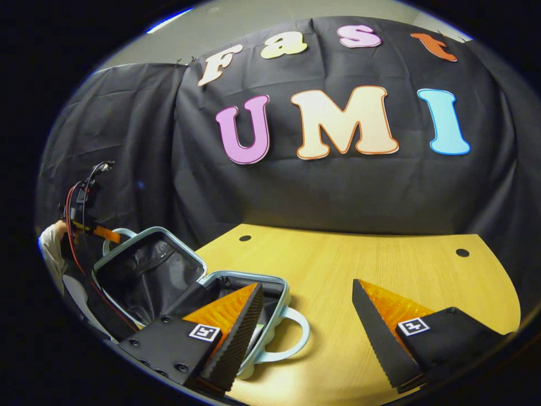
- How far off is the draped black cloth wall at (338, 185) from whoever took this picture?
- about 619 mm
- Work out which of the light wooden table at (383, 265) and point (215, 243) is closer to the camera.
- the light wooden table at (383, 265)
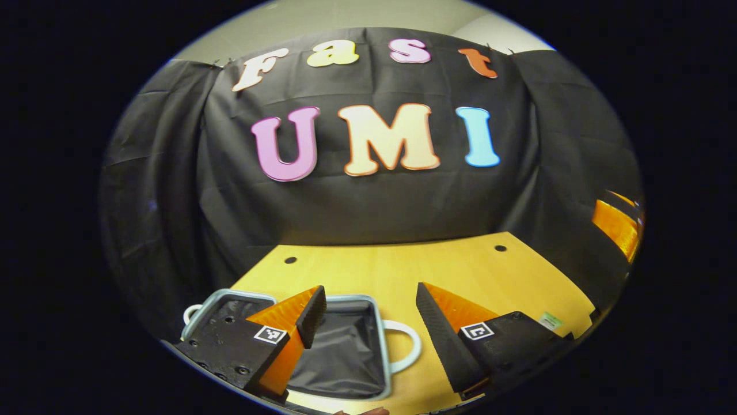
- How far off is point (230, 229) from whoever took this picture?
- about 737 mm
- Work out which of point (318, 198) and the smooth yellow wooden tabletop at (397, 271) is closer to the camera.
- the smooth yellow wooden tabletop at (397, 271)
